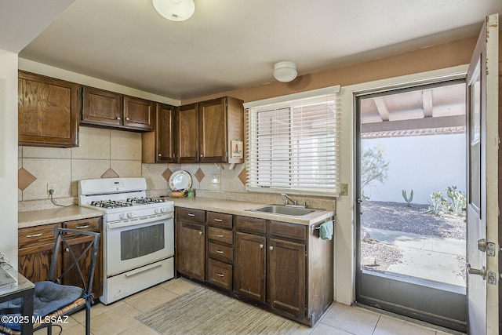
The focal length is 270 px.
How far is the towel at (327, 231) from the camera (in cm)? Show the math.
Edges: (327, 221), (326, 240)
Physical size ≈ 16.8 cm
Apparent size = √((327 - 326)² + (240 - 221)²) = 19 px
Distance from the camera = focal length × physical size / apparent size = 270 × 16.8 / 19 = 238.7 cm
